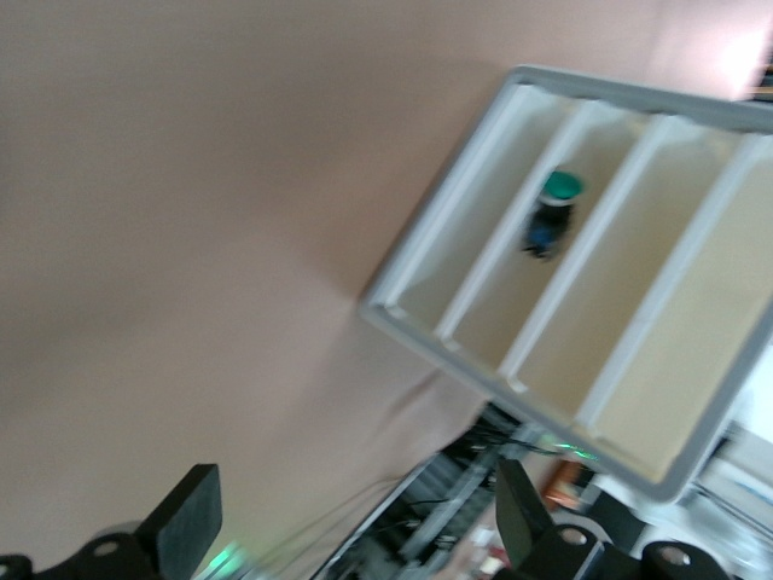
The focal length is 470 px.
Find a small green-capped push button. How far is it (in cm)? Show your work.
Pixel: (552, 209)
Endpoints: (536, 257), (568, 173)
Size in pixels = √((568 − 536)² + (257 − 173)²) = 90 px
Physical size ≈ 8.0 cm
Depth = focal length × physical size ÷ size in pixels = 470 × 8.0 ÷ 90 = 41.8 cm
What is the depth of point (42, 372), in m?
0.27
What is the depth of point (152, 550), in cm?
11.1
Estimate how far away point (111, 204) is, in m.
0.25
